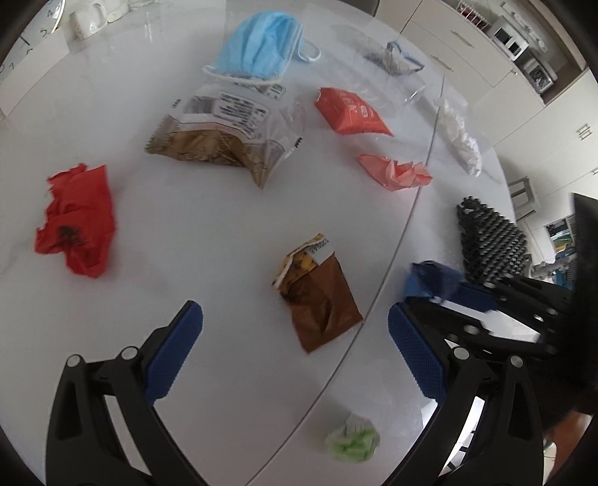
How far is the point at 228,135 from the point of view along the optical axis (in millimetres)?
139

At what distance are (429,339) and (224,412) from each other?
127 millimetres

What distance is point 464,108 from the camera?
29.0 centimetres

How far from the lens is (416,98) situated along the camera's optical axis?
0.792 feet

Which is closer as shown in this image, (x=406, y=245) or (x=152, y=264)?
(x=152, y=264)

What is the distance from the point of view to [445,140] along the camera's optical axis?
9.05 inches

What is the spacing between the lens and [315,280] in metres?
0.128

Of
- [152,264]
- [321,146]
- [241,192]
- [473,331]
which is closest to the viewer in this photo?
[473,331]

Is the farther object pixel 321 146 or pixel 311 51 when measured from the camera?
pixel 311 51

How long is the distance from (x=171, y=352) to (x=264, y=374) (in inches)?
2.80

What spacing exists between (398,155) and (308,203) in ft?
0.374

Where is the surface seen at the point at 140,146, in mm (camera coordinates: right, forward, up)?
(-124, 143, 78)

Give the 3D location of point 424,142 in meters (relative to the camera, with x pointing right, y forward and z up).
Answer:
(0.148, 0.214, 0.116)

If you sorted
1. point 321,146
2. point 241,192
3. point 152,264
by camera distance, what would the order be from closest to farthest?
point 152,264, point 241,192, point 321,146

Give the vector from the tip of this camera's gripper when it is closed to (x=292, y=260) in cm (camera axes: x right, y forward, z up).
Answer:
(-0.1, -0.3, 2.6)

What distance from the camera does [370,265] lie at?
0.523 ft

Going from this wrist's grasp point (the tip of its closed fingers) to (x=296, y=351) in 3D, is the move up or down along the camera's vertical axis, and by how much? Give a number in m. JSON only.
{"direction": "down", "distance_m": 0.033}

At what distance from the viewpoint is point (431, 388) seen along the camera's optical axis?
6.0 cm

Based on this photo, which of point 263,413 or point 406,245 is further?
point 406,245

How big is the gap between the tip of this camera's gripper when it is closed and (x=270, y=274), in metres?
0.025

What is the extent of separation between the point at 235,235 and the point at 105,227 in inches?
3.67

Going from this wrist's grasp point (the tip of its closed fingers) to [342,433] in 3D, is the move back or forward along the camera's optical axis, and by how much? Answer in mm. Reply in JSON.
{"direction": "back", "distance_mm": 20}

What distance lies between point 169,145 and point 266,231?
0.293 feet

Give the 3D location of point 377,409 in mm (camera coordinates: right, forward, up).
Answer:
(63, 133, -126)

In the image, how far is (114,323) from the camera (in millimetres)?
111

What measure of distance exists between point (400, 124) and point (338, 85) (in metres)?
0.081

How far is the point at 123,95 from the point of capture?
15.1cm
